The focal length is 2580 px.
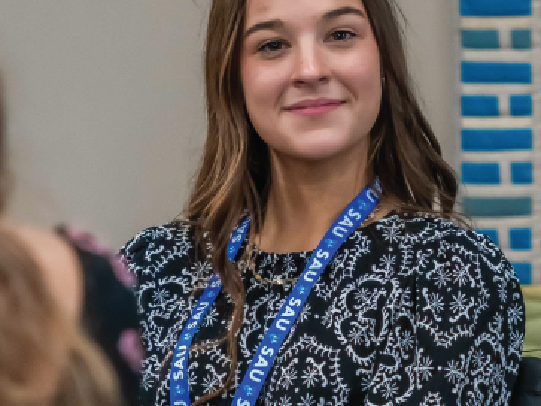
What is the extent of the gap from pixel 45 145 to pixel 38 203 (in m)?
3.96

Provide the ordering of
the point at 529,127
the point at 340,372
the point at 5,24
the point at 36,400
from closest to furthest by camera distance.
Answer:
the point at 36,400, the point at 340,372, the point at 5,24, the point at 529,127

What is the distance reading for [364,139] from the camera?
517cm

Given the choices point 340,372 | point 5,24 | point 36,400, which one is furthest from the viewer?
point 5,24

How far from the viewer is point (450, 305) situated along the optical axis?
15.0 feet

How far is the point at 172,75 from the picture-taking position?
25.9 ft

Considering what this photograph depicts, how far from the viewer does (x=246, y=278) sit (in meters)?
4.94

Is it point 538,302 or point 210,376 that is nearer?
point 210,376

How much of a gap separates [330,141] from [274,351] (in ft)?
1.88

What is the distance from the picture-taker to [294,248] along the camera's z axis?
4996mm

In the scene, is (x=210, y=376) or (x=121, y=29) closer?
(x=210, y=376)

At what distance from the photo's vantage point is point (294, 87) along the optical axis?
5.03 m

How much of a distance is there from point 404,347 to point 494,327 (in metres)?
0.17

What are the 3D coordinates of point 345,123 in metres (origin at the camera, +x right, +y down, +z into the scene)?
(0.14, -0.15, 5.02)

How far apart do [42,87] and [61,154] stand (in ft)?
0.74

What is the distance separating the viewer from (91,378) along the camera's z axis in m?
2.29

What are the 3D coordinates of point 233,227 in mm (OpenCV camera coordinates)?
(-74, 49, 5119)

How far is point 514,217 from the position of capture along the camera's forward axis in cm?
774

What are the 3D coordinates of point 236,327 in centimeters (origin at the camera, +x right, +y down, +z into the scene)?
(-6, 23, 469)

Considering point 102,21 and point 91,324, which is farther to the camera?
point 102,21

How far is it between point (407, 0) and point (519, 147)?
62 centimetres

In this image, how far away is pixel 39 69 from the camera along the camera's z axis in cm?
652

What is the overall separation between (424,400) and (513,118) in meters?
3.41
